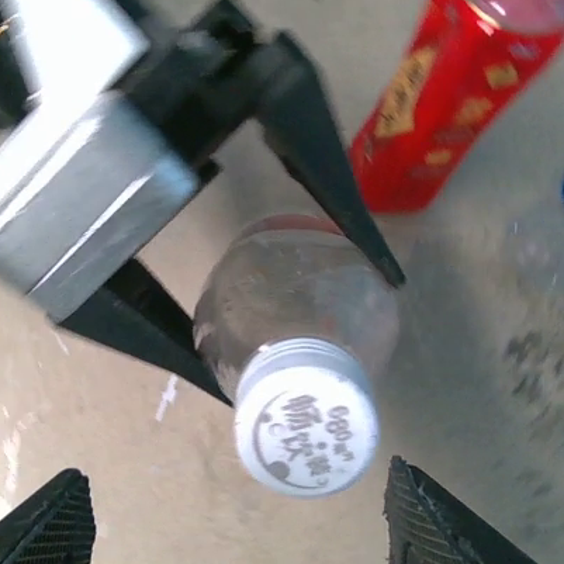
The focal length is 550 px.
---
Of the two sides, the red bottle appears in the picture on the right.
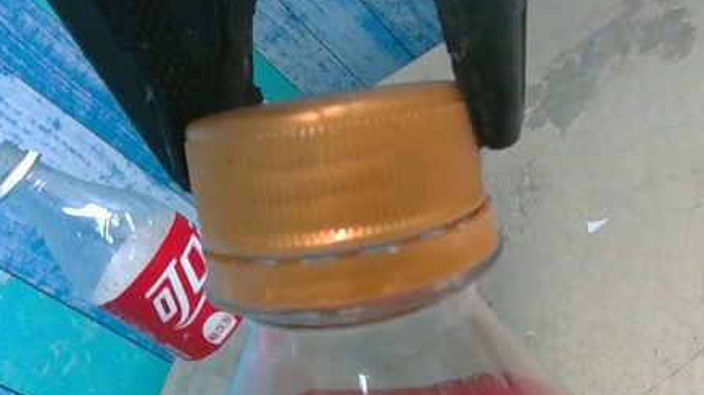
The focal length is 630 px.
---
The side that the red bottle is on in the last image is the left.
